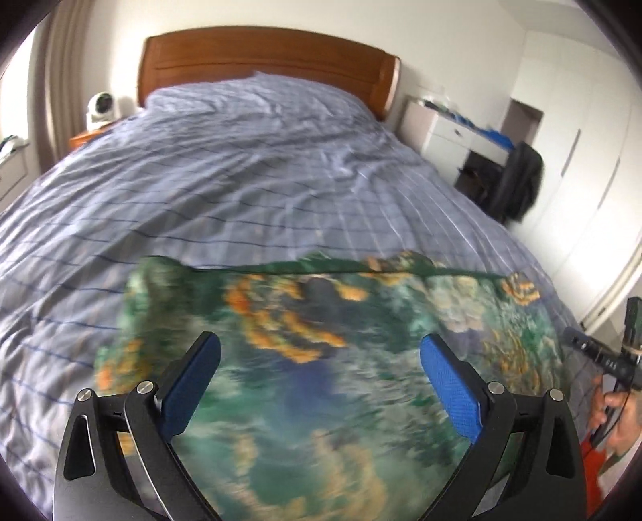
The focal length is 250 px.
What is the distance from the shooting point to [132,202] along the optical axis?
1.119 ft

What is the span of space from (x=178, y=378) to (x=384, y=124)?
2051 millimetres

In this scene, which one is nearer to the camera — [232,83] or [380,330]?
[380,330]

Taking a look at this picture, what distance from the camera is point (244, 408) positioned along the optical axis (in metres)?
0.143

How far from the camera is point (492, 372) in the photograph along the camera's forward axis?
19.0 centimetres

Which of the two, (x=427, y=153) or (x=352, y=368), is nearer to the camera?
(x=352, y=368)

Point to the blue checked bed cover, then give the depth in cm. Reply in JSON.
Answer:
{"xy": [240, 180], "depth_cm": 46.8}

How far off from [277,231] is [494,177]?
191.1cm

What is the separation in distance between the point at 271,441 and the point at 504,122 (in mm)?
2911

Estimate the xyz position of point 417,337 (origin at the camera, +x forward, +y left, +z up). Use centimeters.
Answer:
(20.6, -9.0, -6.4)

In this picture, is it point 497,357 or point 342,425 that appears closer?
point 342,425

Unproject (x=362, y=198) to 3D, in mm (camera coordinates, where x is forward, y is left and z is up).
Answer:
(525, -97, 150)

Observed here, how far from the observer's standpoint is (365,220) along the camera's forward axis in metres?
0.464

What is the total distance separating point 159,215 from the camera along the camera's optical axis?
1.054ft

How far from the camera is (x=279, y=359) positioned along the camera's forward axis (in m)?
0.172

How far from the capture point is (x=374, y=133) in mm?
1116

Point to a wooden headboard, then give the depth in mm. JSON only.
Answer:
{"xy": [261, 60], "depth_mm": 1106}

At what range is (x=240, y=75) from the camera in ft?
3.752

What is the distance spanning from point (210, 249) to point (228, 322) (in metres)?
0.174
